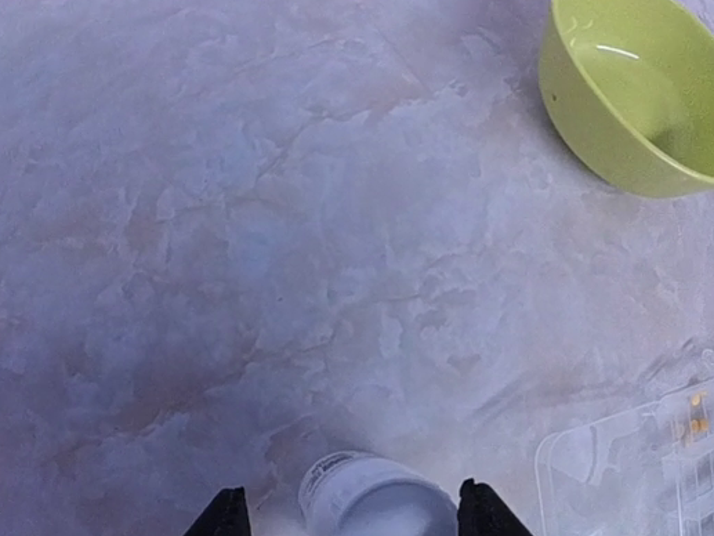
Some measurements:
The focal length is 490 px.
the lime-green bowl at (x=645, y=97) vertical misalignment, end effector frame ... Up 0.074 m.
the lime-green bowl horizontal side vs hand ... Right.
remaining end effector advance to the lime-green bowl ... 0.153 m.
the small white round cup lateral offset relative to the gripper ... Right 0.005 m.
